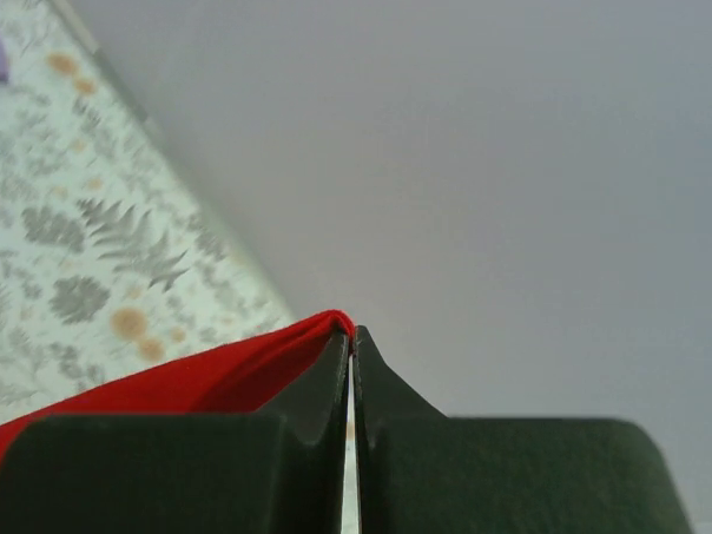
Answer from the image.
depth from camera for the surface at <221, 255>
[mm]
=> 665 millimetres
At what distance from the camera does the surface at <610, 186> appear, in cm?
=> 40.7 centimetres
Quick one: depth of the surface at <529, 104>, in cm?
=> 41.4 centimetres
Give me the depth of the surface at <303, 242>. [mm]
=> 637 millimetres
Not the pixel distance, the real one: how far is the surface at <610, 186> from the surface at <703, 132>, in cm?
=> 7.5 centimetres
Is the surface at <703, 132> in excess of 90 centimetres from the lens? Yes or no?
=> no
